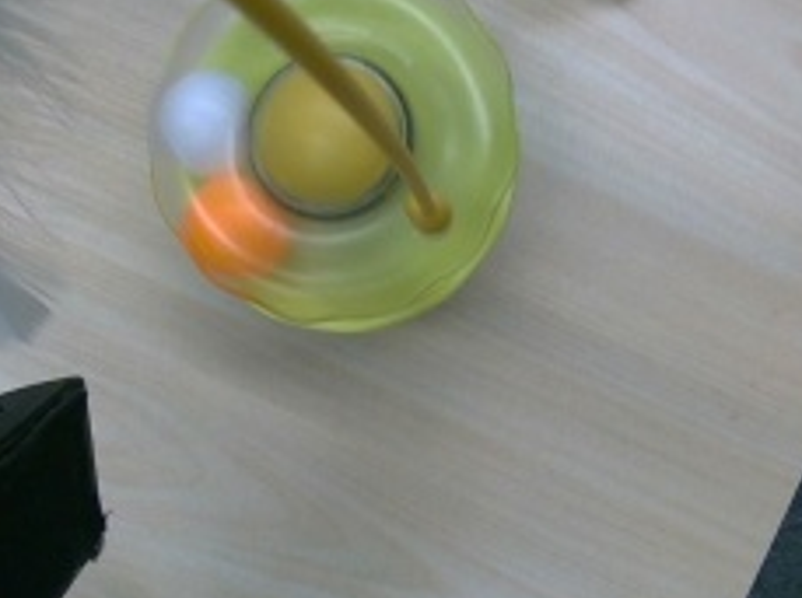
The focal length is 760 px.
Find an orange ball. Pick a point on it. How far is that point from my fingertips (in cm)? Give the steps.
Where the fingertips would meet: pixel (458, 400), depth ~ 11.2 cm
Orange ball: pixel (236, 225), depth ~ 17.3 cm
Ahead = object depth - fingertip depth = 17.3 - 11.2 = 6.1 cm
Right of the fingertips ~ -4.5 cm
Down from the fingertips ~ -3.6 cm
Straight-line distance = sqrt(ahead**2 + right**2 + down**2) = sqrt(6.1**2 + (-4.5)**2 + (-3.6)**2) = 8.4 cm
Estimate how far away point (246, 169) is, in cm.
17.2
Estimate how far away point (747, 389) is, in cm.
23.1
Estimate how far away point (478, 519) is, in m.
0.23
